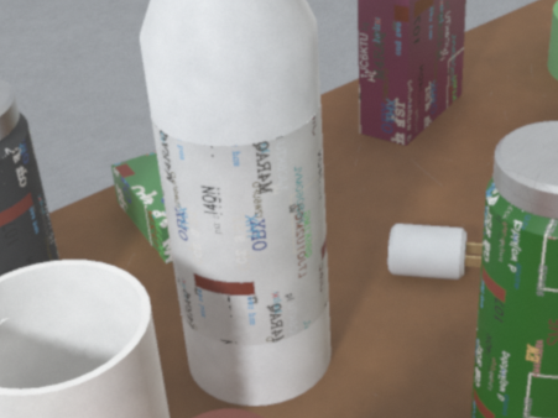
Out of the jar at (552, 290) and the charger at (431, 251), which one is the farther away?
a: the charger
b: the jar
a
Has the point at (394, 74) got more than 100 cm of space between it and the camera?
a: Yes
b: No
b
What depth would a depth sensor at the camera report for the point at (510, 413)?
a: 42.4 cm
b: 20.4 cm
a
Estimate how far the point at (1, 283) lies from the jar at (552, 290) in the physical scene.
a: 22.1 cm
b: 48.2 cm
a
Looking at this photo, is the point at (1, 283) or the point at (359, 361) farther from where the picture was taken?
a: the point at (359, 361)
b: the point at (1, 283)
a
